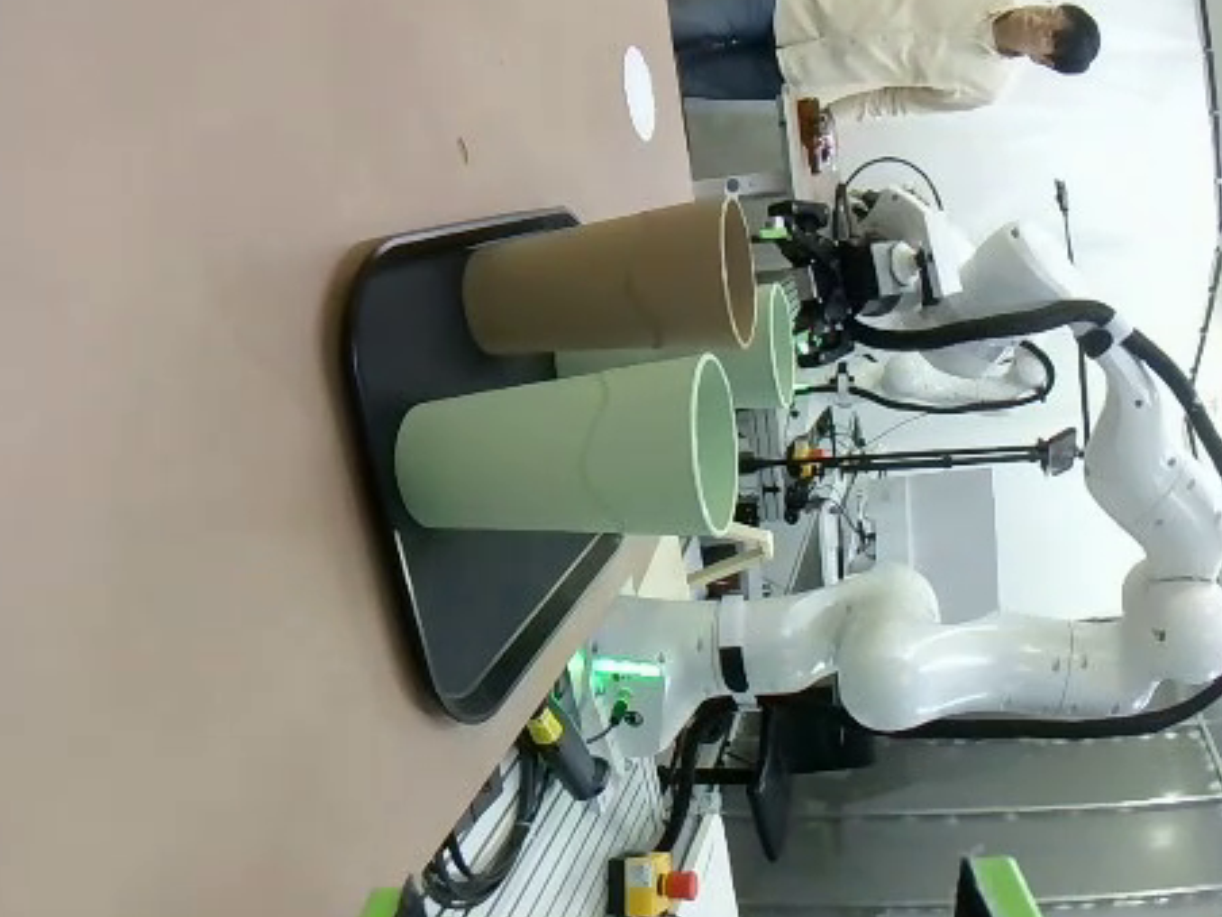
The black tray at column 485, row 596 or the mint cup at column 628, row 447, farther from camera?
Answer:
The black tray
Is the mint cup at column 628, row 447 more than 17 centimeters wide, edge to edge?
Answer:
No
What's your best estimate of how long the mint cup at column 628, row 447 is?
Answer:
About 16.7 centimeters
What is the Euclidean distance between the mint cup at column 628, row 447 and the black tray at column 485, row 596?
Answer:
About 21.8 centimeters
